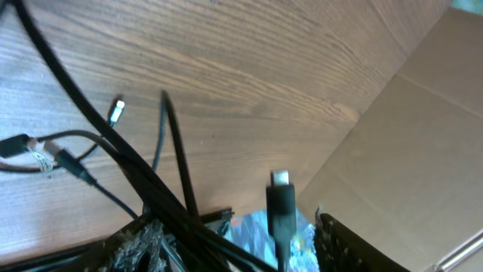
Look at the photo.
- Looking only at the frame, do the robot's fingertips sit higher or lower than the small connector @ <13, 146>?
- Lower
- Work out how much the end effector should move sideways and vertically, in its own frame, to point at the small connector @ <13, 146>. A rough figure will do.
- Left 241 mm; down 50 mm
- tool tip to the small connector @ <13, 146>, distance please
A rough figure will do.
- Approximately 291 mm
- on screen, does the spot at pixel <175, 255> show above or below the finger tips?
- Below
